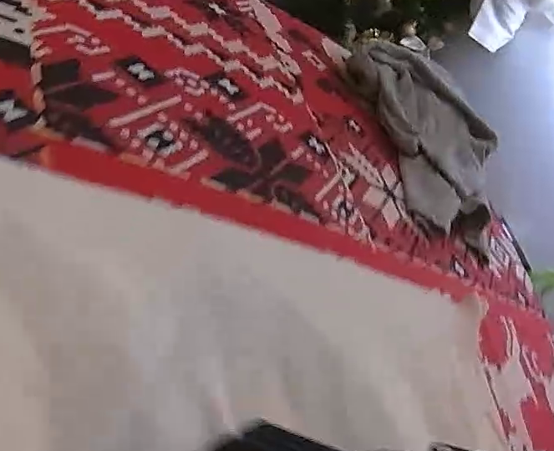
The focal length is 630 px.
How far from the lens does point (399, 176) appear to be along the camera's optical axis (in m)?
0.523

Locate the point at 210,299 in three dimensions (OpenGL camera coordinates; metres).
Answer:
(-0.025, -0.028, -0.236)

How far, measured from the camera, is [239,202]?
0.323 meters

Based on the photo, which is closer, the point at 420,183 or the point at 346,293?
the point at 346,293

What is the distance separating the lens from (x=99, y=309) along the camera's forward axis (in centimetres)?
19.3

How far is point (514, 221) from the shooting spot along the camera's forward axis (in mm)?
1390

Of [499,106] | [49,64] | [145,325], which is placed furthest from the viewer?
[499,106]

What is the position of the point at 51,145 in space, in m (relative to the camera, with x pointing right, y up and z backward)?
(-0.094, 0.037, -0.253)

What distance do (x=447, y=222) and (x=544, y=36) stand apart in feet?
3.778

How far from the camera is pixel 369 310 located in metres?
0.310

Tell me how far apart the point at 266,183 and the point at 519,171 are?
1201mm

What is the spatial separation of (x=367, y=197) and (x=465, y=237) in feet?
0.467

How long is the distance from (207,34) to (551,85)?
1176 millimetres

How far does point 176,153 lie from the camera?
12.41 inches

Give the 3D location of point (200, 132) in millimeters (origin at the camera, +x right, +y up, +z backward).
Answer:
(-41, 52, -345)

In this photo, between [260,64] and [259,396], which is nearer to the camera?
[259,396]

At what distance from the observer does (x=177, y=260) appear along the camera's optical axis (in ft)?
0.775

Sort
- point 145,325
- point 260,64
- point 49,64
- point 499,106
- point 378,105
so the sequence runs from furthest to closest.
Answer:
point 499,106, point 378,105, point 260,64, point 49,64, point 145,325

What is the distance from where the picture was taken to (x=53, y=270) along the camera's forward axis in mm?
189

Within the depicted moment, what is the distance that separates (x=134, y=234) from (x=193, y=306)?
0.114 feet

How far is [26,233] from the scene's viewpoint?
0.624ft

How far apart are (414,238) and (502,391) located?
12.8 cm

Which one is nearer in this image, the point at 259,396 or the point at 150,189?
the point at 259,396
